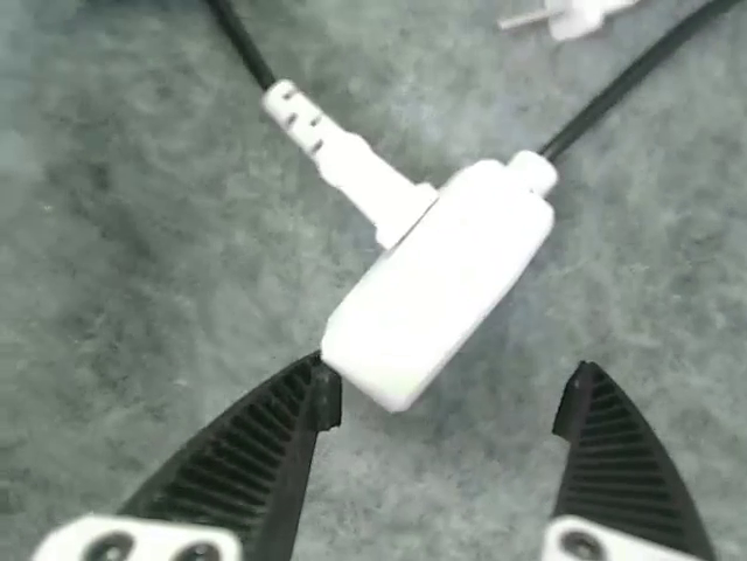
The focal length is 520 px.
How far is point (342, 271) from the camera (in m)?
0.12
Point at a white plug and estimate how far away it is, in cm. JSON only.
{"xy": [351, 164], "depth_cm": 10.3}
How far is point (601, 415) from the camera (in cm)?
10.3
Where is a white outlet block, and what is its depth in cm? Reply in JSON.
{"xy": [438, 286], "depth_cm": 10.4}
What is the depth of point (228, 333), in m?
0.13
